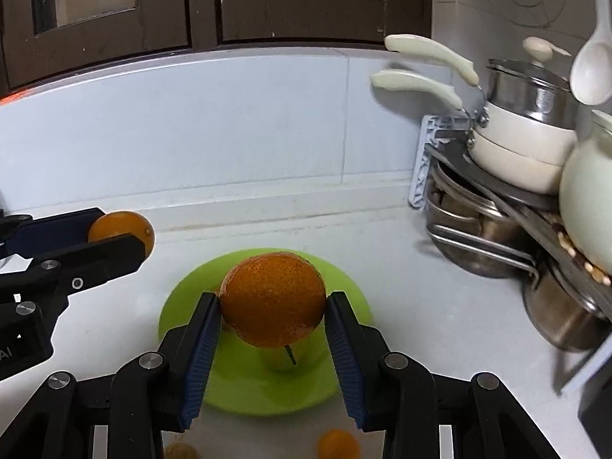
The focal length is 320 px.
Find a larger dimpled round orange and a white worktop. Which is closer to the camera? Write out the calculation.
Larger dimpled round orange: pixel (274, 306), depth: about 10.8 cm
White worktop: pixel (450, 324), depth: about 31.4 cm
Depths: 10.8 < 31.4
Answer: larger dimpled round orange
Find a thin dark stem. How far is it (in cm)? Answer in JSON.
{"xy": [290, 356], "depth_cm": 26.1}
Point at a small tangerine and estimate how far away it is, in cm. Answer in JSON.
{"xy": [338, 449], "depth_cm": 19.1}
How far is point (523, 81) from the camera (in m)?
0.268
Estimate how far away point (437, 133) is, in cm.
43.4
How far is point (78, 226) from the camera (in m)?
0.146
